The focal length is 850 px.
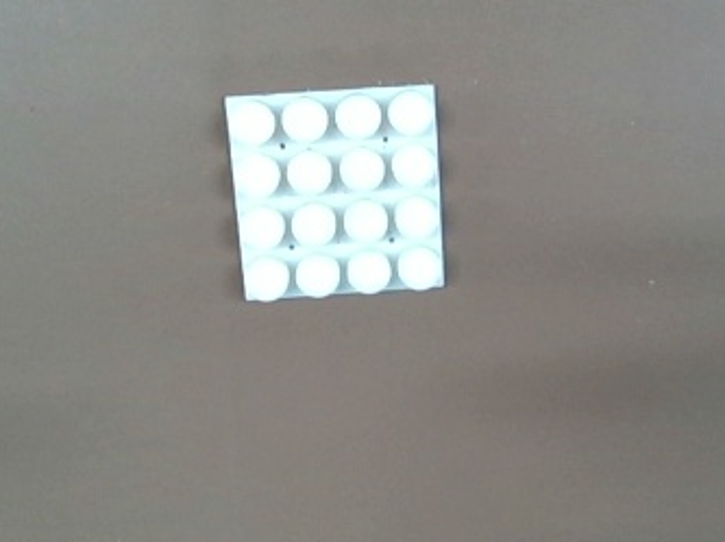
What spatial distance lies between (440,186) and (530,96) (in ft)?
0.256

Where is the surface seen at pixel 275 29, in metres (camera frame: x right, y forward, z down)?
(-0.052, 0.510, -0.145)

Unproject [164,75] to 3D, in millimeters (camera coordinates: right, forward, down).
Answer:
(-118, 514, -118)

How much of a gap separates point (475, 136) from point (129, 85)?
0.696 ft

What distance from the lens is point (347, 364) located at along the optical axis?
553mm

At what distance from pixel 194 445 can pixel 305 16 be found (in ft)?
0.931

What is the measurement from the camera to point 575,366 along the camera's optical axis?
55.5cm

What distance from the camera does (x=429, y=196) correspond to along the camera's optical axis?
0.526 metres

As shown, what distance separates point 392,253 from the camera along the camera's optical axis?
20.91 inches

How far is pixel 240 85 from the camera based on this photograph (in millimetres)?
516

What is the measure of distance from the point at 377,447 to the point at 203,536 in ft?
0.440

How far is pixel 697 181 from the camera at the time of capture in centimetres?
53.0

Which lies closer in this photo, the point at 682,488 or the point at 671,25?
the point at 671,25

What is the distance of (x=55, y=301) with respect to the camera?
0.542 metres

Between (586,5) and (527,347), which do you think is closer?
(586,5)

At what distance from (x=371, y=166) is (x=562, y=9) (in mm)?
151

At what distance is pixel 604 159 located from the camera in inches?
20.76

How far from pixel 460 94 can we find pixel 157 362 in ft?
0.844

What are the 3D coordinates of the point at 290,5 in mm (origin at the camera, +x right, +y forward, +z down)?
(-42, 507, -158)

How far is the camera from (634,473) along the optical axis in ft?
1.872

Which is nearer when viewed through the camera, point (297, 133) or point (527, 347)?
point (297, 133)
